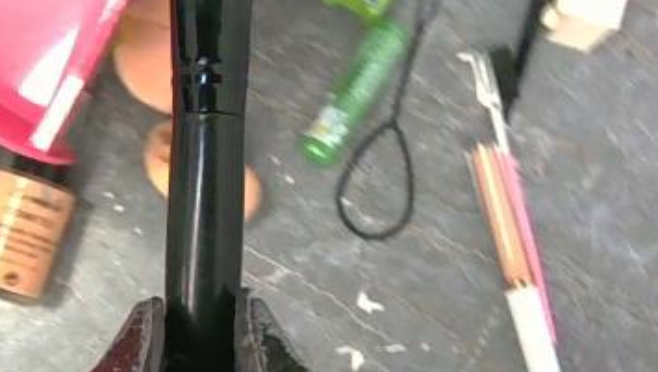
Is the spot at <71, 371> less than 800 mm from the camera? Write 1 for yes and 0 for no.
1

Is the spot at <50, 102> less than 180 mm from the camera? Write 1 for yes and 0 for no.
0

Is the spot at <505, 148> less than 750 mm from the camera? Write 1 for yes and 0 for no.
1

Is the spot at <495, 215> less than 600 mm from the camera? Write 1 for yes and 0 for no.
1

Is the spot at <651, 171> less than 600 mm from the camera? Write 1 for yes and 0 for no.
1

Is the spot at <230, 223> less than 90 mm from the camera? Write 1 for yes and 0 for no.
0

What's the camera's distance to the spot at <136, 274>? Reply in plain English.
Seen from the camera, the spot at <136, 274> lies at a depth of 347 mm.

